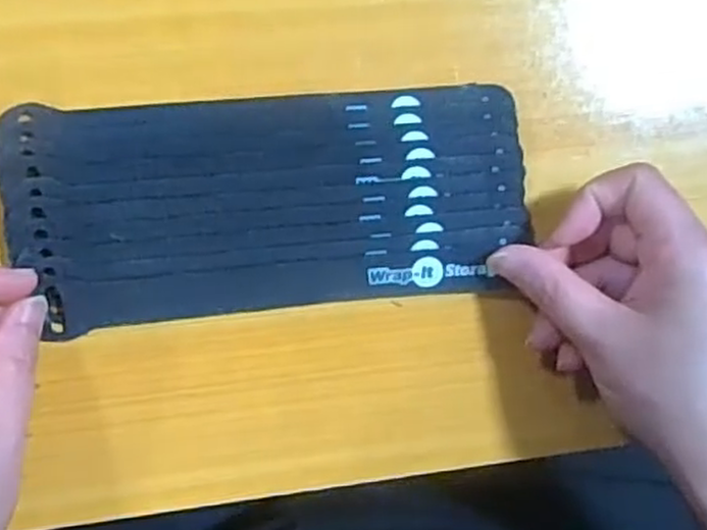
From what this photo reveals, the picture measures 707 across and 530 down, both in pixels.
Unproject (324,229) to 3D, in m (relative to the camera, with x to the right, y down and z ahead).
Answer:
(-0.011, -0.014, 0.308)

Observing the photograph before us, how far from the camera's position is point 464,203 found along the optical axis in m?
0.313

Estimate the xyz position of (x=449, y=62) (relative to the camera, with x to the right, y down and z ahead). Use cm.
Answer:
(3.9, -8.3, 31.5)

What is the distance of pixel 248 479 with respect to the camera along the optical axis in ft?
1.058

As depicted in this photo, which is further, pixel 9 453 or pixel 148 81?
pixel 148 81

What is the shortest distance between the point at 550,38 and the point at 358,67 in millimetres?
82

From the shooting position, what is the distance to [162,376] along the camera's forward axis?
310 mm

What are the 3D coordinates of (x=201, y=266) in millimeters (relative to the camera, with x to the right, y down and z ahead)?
(-60, 1, 304)

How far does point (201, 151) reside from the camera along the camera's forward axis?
12.00 inches

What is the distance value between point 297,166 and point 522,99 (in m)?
0.098

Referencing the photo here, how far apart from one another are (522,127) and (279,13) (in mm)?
110

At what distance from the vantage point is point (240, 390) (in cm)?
31.5

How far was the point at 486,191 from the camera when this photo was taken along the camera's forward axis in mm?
314

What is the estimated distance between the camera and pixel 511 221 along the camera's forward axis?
31.5cm

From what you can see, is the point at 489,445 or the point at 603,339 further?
the point at 489,445

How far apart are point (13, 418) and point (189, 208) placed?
0.325 ft

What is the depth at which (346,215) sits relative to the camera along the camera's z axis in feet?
1.009

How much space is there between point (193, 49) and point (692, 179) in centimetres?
21.8

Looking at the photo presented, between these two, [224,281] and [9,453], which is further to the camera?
[224,281]

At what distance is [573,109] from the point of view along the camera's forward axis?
1.062 ft

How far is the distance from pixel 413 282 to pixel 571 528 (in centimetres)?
12.2
